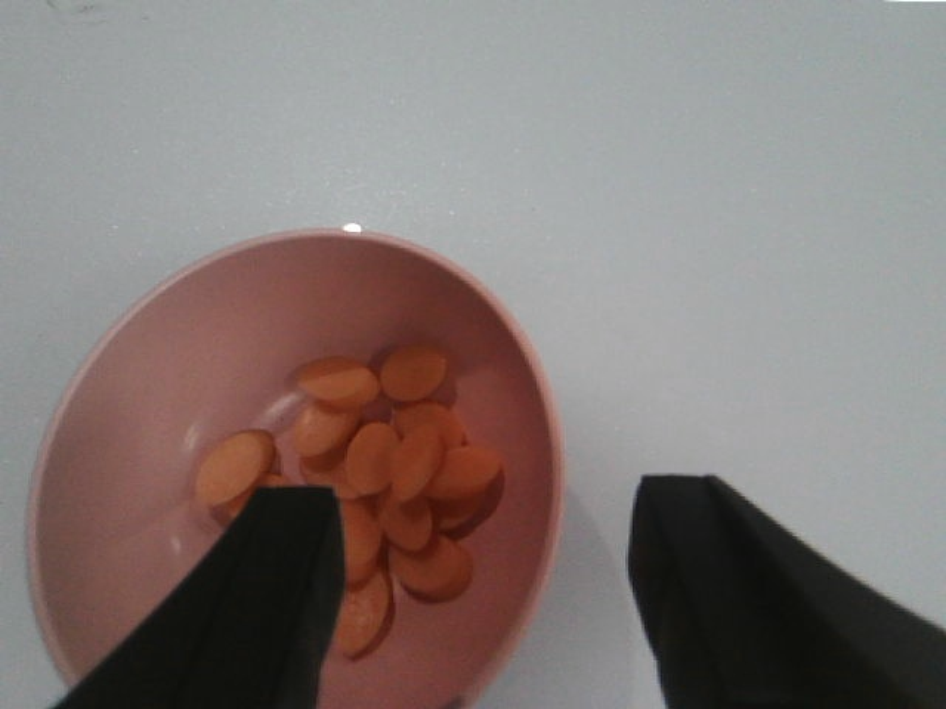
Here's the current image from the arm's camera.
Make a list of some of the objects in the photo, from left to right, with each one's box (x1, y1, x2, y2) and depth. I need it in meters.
- pink bowl: [28, 229, 562, 709], 0.238 m
- orange carrot slice: [195, 430, 276, 507], 0.242 m
- orange carrot slice: [259, 473, 291, 487], 0.240 m
- orange carrot slice: [293, 402, 359, 456], 0.244 m
- orange carrot slice: [297, 356, 380, 409], 0.245 m
- orange carrot slice: [302, 468, 362, 499], 0.238 m
- orange carrot slice: [334, 569, 393, 659], 0.218 m
- orange carrot slice: [340, 498, 383, 585], 0.224 m
- orange carrot slice: [344, 422, 399, 495], 0.234 m
- orange carrot slice: [378, 493, 433, 551], 0.223 m
- orange carrot slice: [380, 344, 446, 402], 0.243 m
- orange carrot slice: [389, 535, 464, 600], 0.218 m
- orange carrot slice: [390, 424, 443, 501], 0.227 m
- orange carrot slice: [393, 402, 466, 449], 0.241 m
- orange carrot slice: [424, 446, 503, 499], 0.226 m
- orange carrot slice: [427, 544, 473, 601], 0.216 m
- orange carrot slice: [432, 492, 486, 532], 0.224 m

